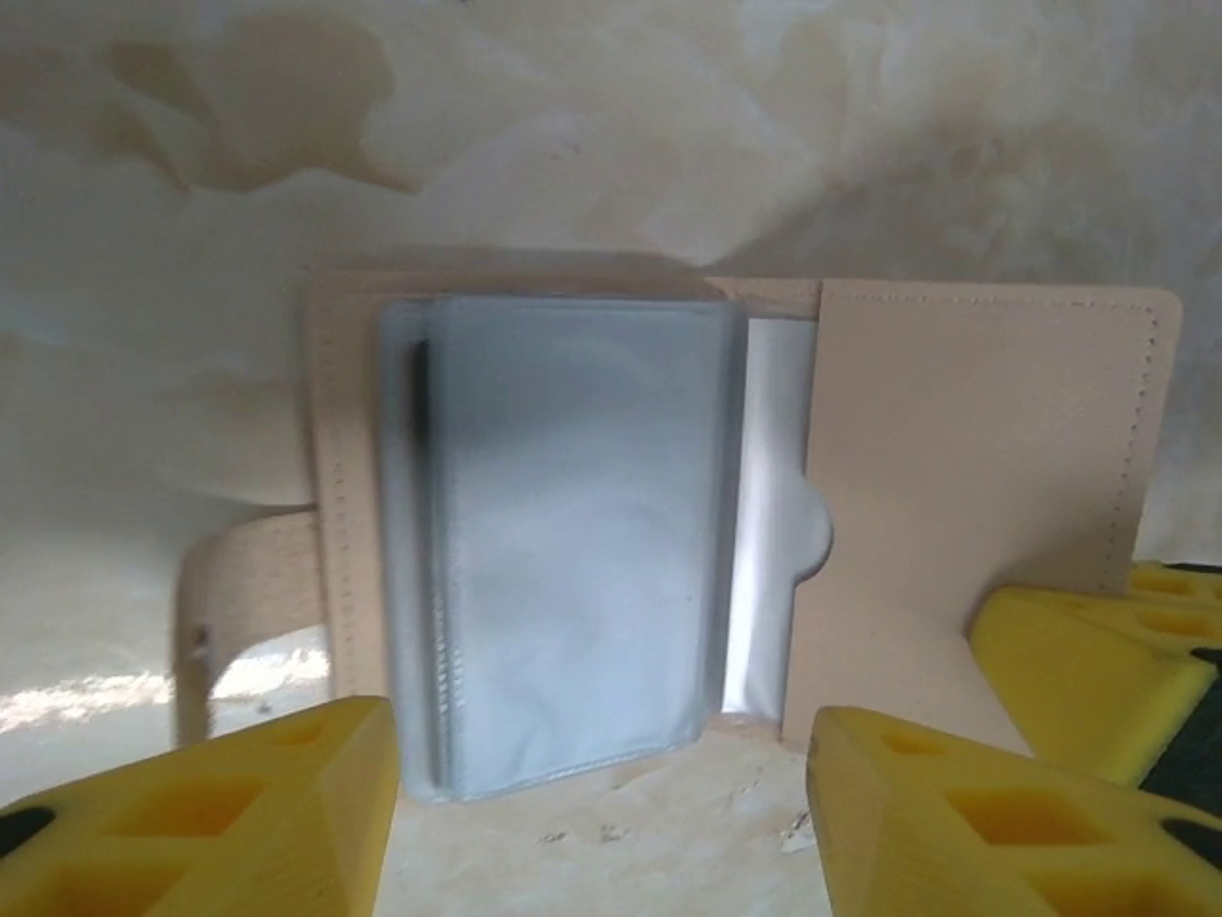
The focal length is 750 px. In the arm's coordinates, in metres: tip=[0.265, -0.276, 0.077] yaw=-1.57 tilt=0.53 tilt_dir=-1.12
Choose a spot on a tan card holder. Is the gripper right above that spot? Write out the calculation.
Tan card holder: at (986, 415)
Going straight down, the gripper lands at: (472, 592)
Gap right in the picture ≈ 0.086 m
Gap up in the picture ≈ 0.032 m
Picture right, in the arm's axes = (cos(yaw), sin(yaw)) = (cos(-1.57), sin(-1.57)) = (0.001, -1.000)
Picture up, in the arm's axes = (-sin(yaw), cos(yaw)) = (1.000, 0.001)
Move = gap right × picture right + gap up × picture up = 0.086 × (0.001, -1.000) + 0.032 × (1.000, 0.001) = (0.032, -0.086) m
Goal = tip + move = (0.265, -0.276) + (0.032, -0.086) = (0.297, -0.362) m
Distance to move = √(0.032² + (-0.086)²) = 0.092 m
Lined up (within 0.02 m)? 0.092 ≥ 0.02, so no
